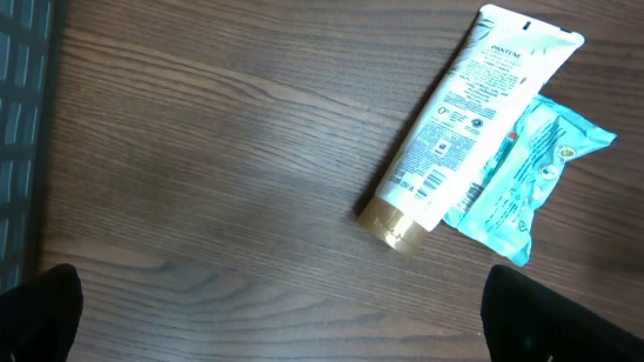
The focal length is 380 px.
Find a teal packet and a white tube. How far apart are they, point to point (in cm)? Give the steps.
Teal packet: at (532, 180), depth ≈ 28.1 cm
White tube: at (468, 115), depth ≈ 28.5 cm
Offset in the image plane ≈ 6.7 cm
Depth offset = 28.5 - 28.1 = 0.4 cm
Distance = √(offset in the image plane² + depth offset²) = √(6.7² + 0.4²) = 6.7 cm
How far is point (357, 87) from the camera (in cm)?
31.5
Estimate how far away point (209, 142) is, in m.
0.310
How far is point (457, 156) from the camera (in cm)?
27.6
